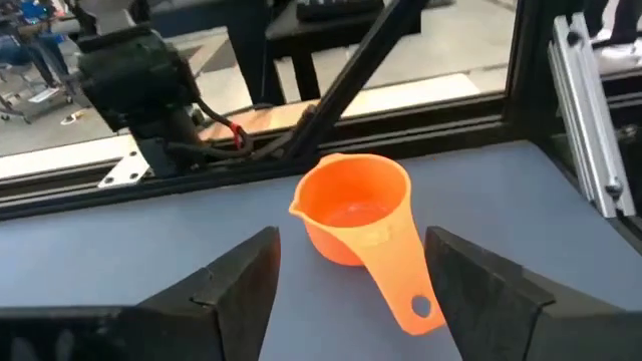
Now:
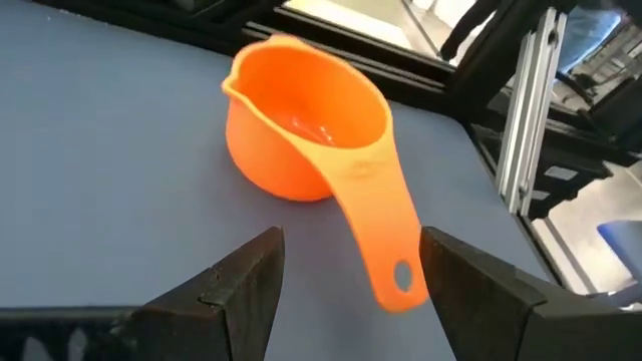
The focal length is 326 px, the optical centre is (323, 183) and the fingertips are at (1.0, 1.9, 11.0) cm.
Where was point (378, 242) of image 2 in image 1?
[396, 287]
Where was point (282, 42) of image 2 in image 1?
[328, 162]
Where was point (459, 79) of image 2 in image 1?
[511, 104]
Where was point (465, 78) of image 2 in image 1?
[515, 100]
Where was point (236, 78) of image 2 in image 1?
[297, 202]
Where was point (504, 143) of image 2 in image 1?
[572, 149]
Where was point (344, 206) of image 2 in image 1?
[368, 268]
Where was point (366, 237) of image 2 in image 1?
[386, 286]
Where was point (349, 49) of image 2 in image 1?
[405, 125]
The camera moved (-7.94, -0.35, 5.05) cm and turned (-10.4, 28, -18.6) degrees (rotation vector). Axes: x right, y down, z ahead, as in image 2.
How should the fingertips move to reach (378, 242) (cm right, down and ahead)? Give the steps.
In image 1: (396, 287)
Lens distortion: small
Without the rotation = (396, 287) rotated by (10.4, -28, 18.6) degrees = (208, 218)
Shift in x = 208 - 378 = -170 px
Pixels from centre = 208 - 323 = -115 px
Depth = (focal length × move right - pixels from centre × move ahead) / shift = (326 × (-7.94) - (-115) × 5.05) / (-170) = (-2588.44 - (-580.75)) / (-170) = -2007.69 / (-170) = 11.8 cm
Right of the camera = (x - centre x) × depth / focal length = (378 - 323) × 11.8 / 326 = 2.0 cm
Down from the camera = (y - centre y) × depth / focal length = (242 - 183) × 11.8 / 326 = 2.1 cm
From the fingertips = (right, down, depth) - fingertips = (2.0, 2.1, 11.8) - (1.0, 1.9, 11.0) = (1.0, 0.2, 0.8) cm
Would the fingertips close on that exact spot? maybe
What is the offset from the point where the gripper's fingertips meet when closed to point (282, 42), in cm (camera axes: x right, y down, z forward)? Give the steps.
In image 1: (328, 162)
Lens distortion: small
Without the rotation = (328, 162) rotated by (10.4, -28, 18.6) degrees = (175, 69)
Shift in x = 175 - 282 = -107 px
Pixels from centre = 175 - 323 = -148 px
Depth = (focal length × move right - pixels from centre × move ahead) / shift = (326 × (-7.94) - (-148) × 5.05) / (-107) = (-2588.44 - (-747.4)) / (-107) = -1841.04 / (-107) = 17.2 cm
Right of the camera = (x - centre x) × depth / focal length = (282 - 323) × 17.2 / 326 = -2.2 cm
Down from the camera = (y - centre y) × depth / focal length = (42 - 183) × 17.2 / 326 = -7.4 cm
From the fingertips = (right, down, depth) - fingertips = (-2.2, -7.4, 17.2) - (1.0, 1.9, 11.0) = (-3.2, -9.3, 6.2) cm
Would the fingertips close on that exact spot? no
